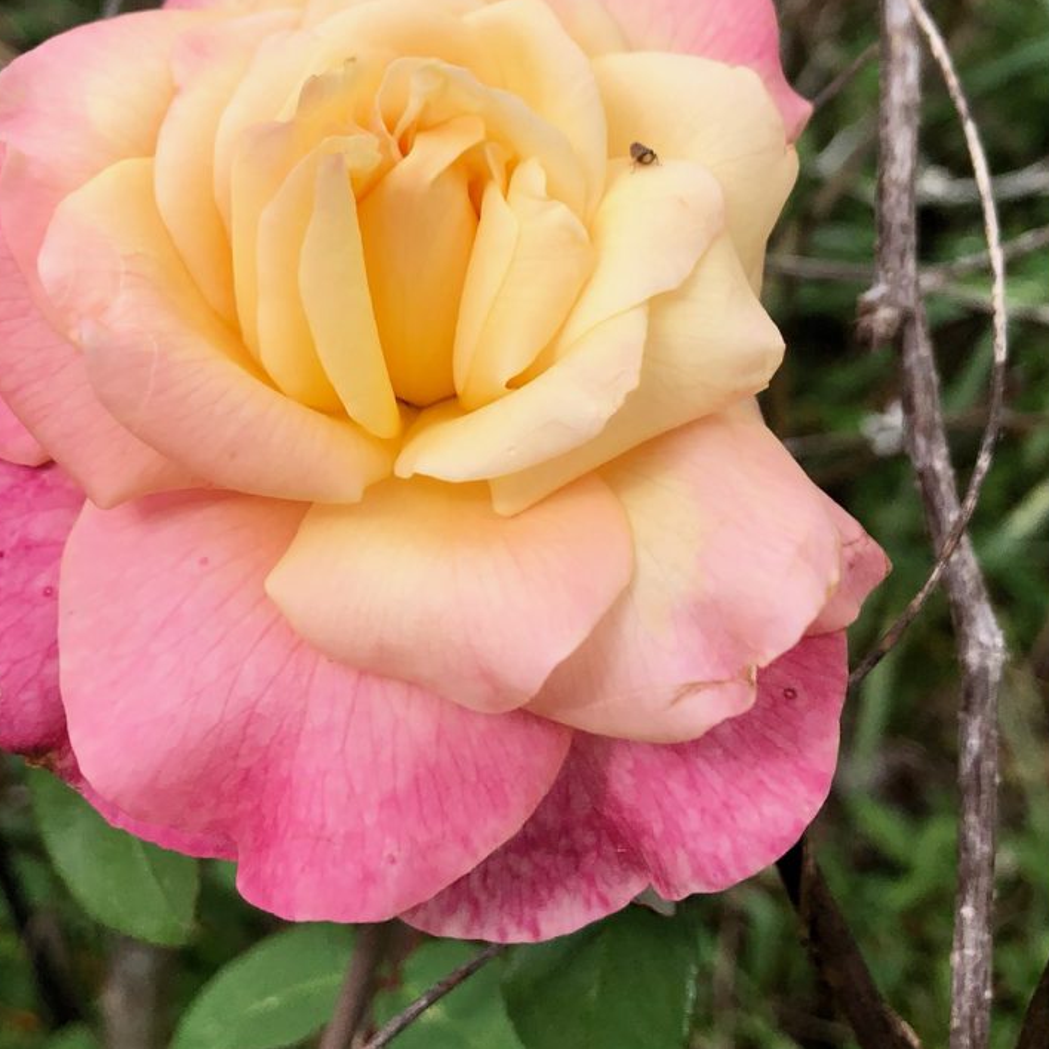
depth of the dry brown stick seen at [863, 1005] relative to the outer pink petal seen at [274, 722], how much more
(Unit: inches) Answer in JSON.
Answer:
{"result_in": 1.1}
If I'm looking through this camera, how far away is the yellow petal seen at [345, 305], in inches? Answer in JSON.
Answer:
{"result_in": 6.8}
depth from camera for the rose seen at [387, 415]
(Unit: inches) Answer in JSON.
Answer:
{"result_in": 7.1}
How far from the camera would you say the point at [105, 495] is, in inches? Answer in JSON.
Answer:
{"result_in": 6.8}
